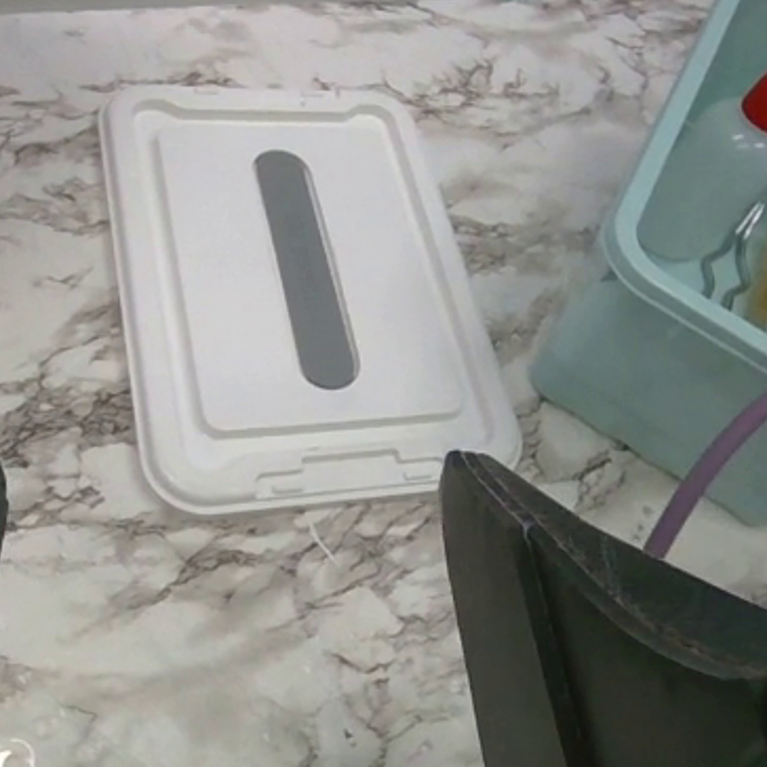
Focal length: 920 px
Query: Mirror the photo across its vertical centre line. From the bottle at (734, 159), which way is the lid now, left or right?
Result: right
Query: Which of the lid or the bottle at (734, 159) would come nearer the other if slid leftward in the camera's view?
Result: the bottle
